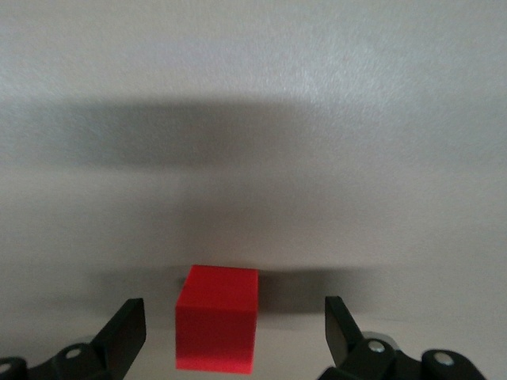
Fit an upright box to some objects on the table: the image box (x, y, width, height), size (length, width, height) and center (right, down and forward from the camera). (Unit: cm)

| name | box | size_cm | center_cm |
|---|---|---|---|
| red block | [176, 265, 82, 109] | [3.6, 3.5, 3.2] | [-1.6, 6.1, 15.1] |

